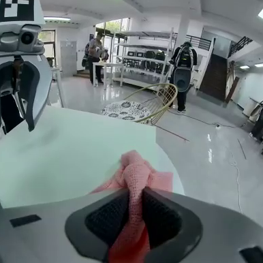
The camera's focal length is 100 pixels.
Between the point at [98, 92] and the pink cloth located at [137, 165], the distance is 293 centimeters.
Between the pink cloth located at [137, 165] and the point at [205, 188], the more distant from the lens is the point at [205, 188].
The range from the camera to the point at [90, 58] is 272 centimeters.
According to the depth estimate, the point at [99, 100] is 221 centimeters from the camera.
